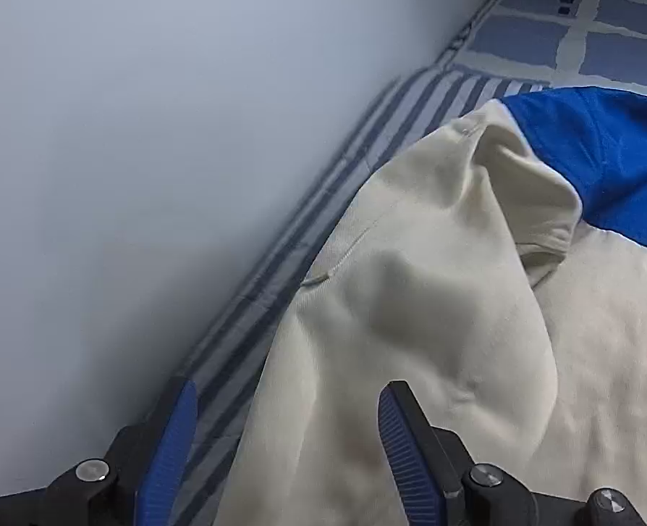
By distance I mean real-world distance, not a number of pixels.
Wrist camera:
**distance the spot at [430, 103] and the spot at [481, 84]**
approx. 0.057 m

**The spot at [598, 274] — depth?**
approx. 0.216 m

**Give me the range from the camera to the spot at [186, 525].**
approx. 0.205 m

